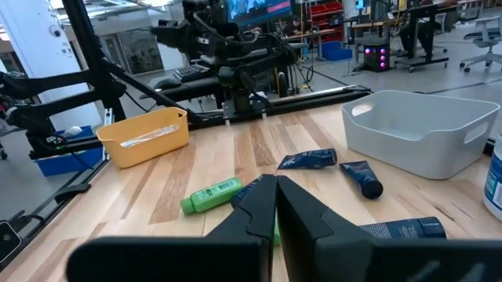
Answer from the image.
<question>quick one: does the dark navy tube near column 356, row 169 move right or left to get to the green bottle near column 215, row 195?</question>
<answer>left</answer>
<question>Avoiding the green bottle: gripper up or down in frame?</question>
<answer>up</answer>
